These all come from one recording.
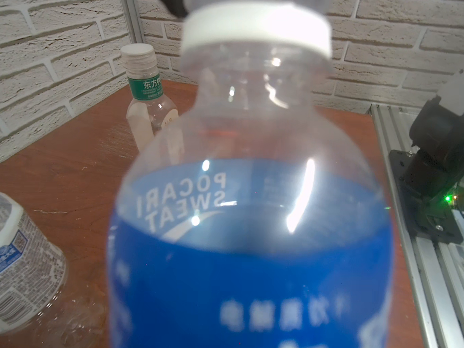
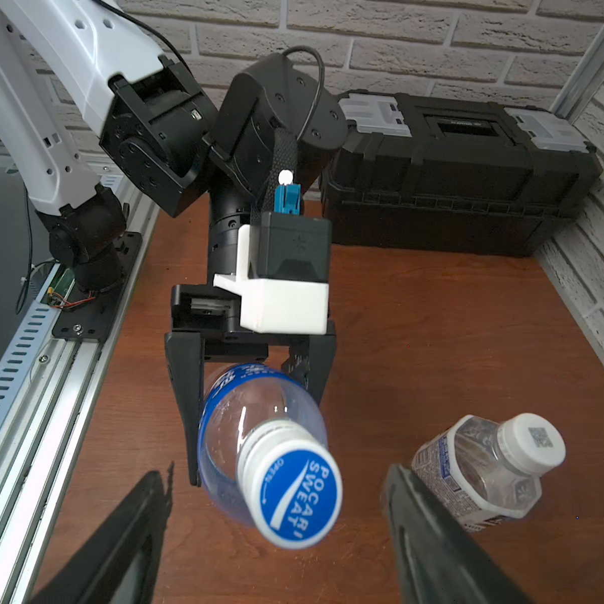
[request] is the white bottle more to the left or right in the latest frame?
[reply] right
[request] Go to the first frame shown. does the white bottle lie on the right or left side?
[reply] left
